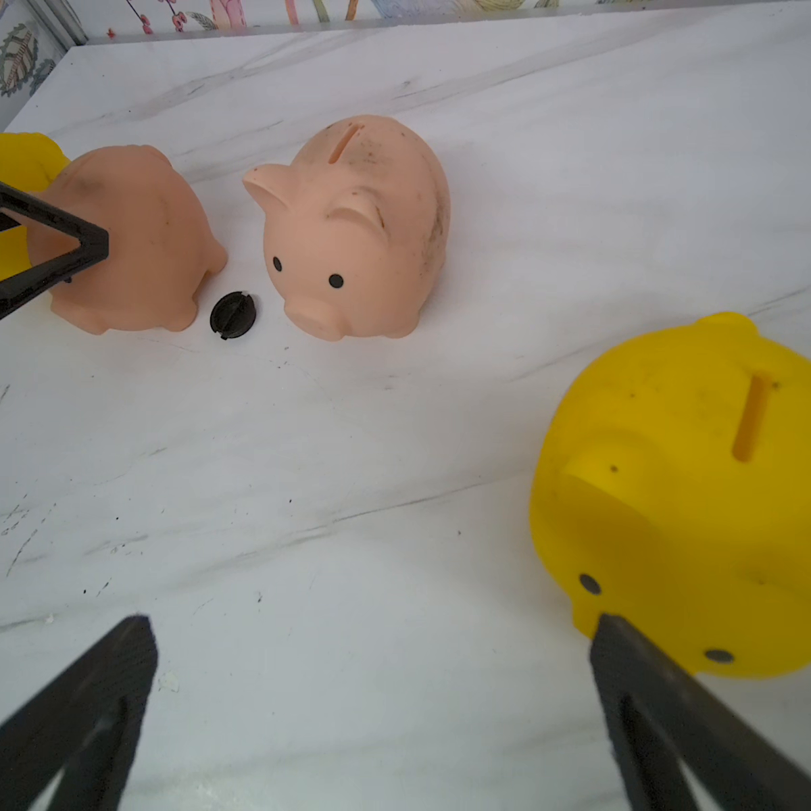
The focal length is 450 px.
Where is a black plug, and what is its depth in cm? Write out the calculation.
Position in the image: (232, 314)
Edge pixels: (216, 333), (253, 296)
Size in pixels = sqrt((253 - 216)^2 + (333 - 296)^2) = 52 px
Actual size: about 3.6 cm
Depth = focal length * actual size / size in pixels = 450 * 3.6 / 52 = 31.2 cm
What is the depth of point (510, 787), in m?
0.19
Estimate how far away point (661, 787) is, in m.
0.08
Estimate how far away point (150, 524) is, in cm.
28.4
